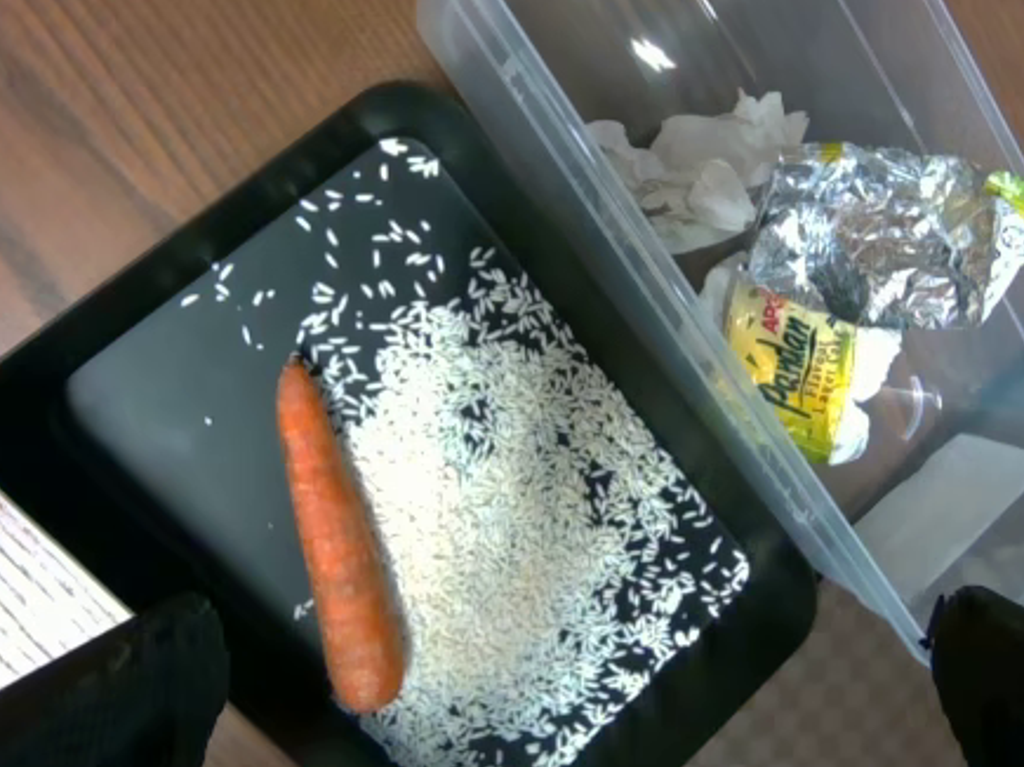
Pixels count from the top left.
Suppose you stand behind the camera facing the same way. Which shoulder, right or left, is the carrot farther from?
right

Which side should I shove the carrot from, right or left, so it slides out of the frame across the closer side edge?
right

